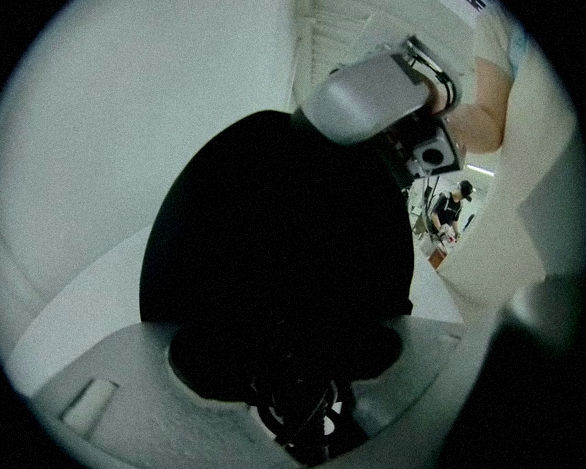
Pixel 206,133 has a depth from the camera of 0.37 m.
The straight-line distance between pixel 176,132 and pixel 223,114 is 0.27 m.
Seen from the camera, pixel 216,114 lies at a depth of 0.38 m.
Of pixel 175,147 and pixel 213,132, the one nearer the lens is pixel 175,147.
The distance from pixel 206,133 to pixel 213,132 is 0.04 m.
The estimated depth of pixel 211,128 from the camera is 0.39 m.
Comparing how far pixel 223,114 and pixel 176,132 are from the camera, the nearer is pixel 176,132.
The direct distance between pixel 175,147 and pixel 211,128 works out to 0.19 m.
